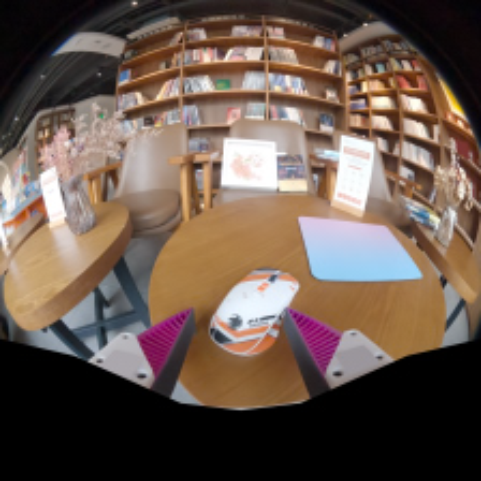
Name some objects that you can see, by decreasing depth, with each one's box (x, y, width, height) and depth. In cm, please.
- book: [225, 107, 15, 18], 168.2 cm
- book: [320, 112, 15, 21], 158.3 cm
- book: [245, 103, 21, 17], 149.3 cm
- book: [215, 79, 15, 11], 146.5 cm
- book: [324, 86, 15, 17], 134.2 cm
- brown leather chair: [112, 122, 81, 114], 98.5 cm
- brown leather chair: [213, 118, 103, 88], 94.1 cm
- white framed picture: [221, 137, 56, 54], 91.7 cm
- book: [277, 152, 30, 39], 91.5 cm
- white sign stand: [331, 135, 43, 82], 41.5 cm
- pink blue mouse pad: [298, 217, 125, 64], 31.1 cm
- white orange computer mouse: [208, 268, 90, 88], 16.5 cm

